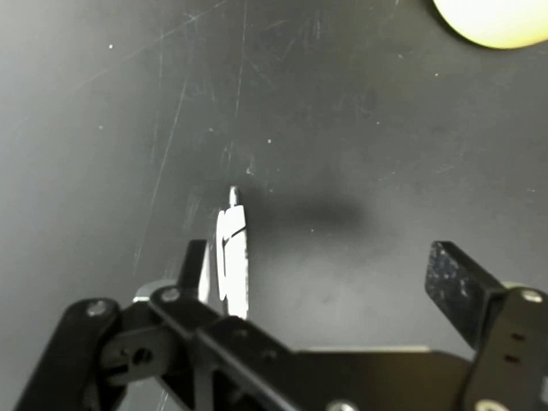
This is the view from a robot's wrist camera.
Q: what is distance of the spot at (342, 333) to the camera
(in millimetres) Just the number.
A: 229
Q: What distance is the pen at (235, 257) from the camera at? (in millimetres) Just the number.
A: 213
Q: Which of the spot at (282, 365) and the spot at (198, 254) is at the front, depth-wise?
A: spot at (282, 365)
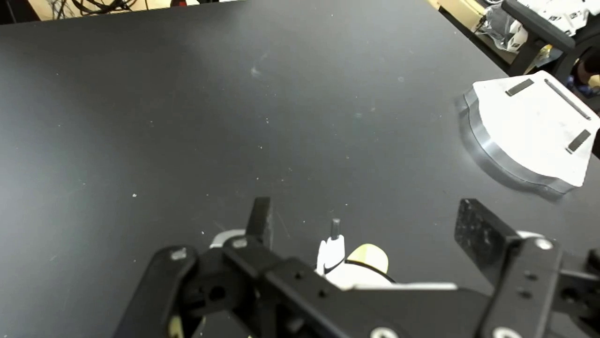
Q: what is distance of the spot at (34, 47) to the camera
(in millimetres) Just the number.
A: 309
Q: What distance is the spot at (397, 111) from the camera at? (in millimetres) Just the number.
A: 431
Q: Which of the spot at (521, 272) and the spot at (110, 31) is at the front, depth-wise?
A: spot at (521, 272)
